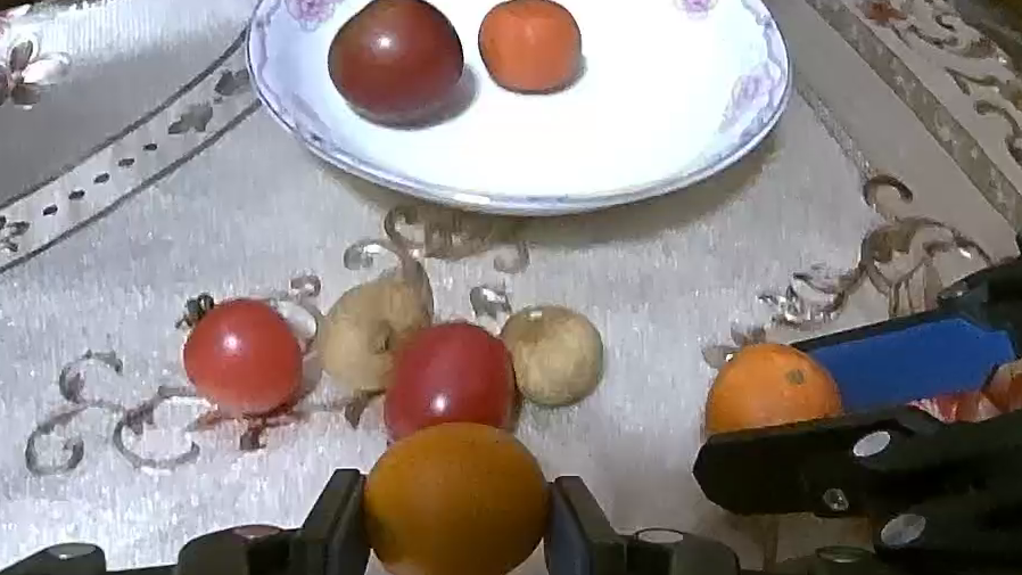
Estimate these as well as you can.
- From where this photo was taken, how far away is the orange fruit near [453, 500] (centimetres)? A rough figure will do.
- 14cm from the camera.
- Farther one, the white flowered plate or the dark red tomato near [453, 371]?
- The white flowered plate is more distant.
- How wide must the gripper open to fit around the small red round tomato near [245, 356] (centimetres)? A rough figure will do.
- 3cm
